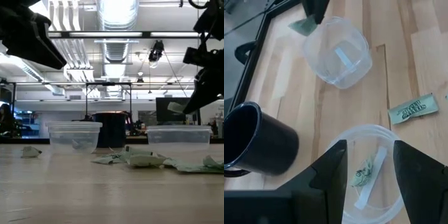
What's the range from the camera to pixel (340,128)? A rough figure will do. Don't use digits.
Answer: thirty-one centimetres
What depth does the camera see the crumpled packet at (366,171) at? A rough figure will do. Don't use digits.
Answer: twenty-five centimetres
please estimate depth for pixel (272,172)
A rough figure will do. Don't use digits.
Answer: thirty-two centimetres
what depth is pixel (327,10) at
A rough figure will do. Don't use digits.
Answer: forty-nine centimetres
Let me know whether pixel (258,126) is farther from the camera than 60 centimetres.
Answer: no
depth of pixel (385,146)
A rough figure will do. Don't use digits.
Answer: twenty-six centimetres
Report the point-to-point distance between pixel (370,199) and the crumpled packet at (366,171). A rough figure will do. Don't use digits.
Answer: three centimetres
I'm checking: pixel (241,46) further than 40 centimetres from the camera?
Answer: yes
